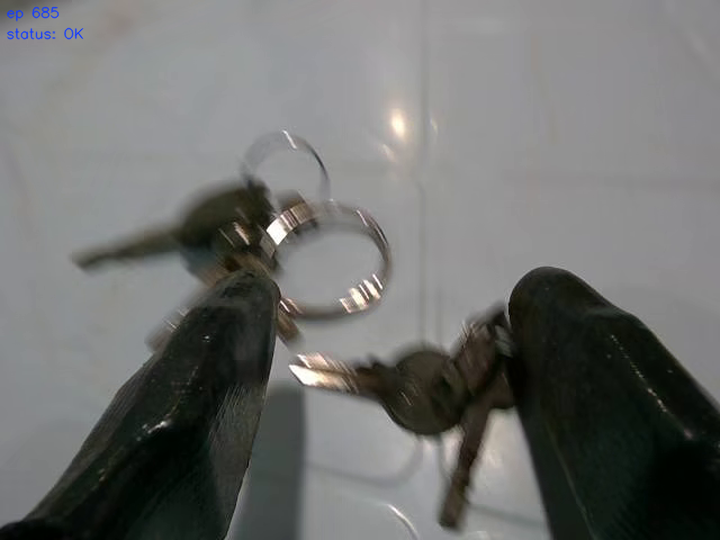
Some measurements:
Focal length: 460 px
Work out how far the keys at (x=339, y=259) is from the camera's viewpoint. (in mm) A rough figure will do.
139
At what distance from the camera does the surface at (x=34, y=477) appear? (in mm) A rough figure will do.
112
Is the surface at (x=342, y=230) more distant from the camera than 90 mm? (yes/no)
Yes.
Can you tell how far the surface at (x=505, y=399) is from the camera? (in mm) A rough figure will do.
106
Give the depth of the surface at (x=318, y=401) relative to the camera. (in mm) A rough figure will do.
113
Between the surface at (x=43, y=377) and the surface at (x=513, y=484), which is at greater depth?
surface at (x=43, y=377)
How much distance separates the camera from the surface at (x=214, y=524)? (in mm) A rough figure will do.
67
